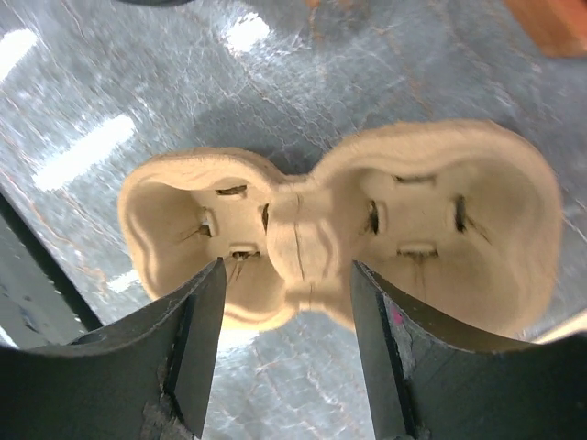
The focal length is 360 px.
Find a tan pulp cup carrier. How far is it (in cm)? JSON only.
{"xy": [447, 206], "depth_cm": 18.8}
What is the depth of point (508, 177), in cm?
14.7
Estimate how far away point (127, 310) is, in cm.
32.0
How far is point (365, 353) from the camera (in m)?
0.122
